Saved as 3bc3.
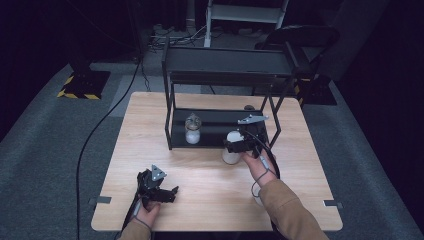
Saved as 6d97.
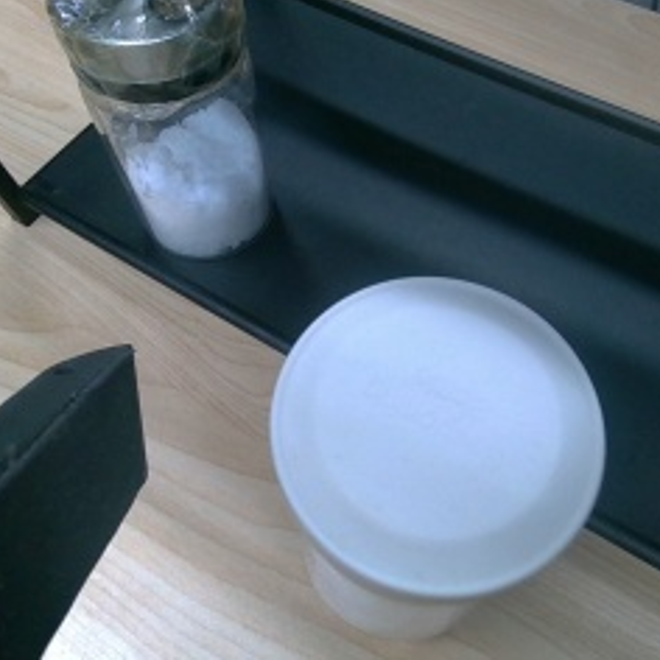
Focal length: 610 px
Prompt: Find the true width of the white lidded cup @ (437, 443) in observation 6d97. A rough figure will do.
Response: Looks like 6 centimeters.

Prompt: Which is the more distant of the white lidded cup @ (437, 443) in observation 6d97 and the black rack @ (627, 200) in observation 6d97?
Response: It's the black rack.

